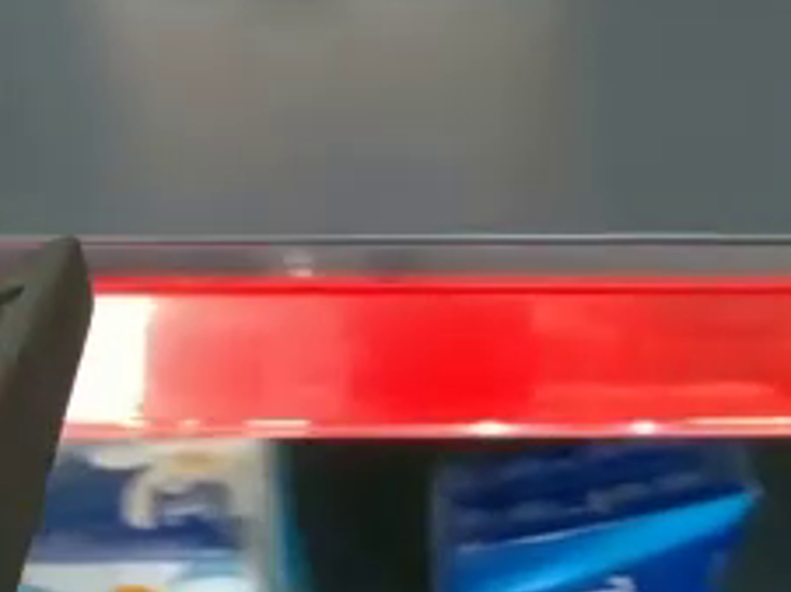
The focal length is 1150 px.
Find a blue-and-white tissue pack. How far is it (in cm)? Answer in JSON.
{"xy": [582, 530], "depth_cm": 52.5}
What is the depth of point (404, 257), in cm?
27.0
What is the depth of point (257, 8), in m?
0.329
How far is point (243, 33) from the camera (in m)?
0.322
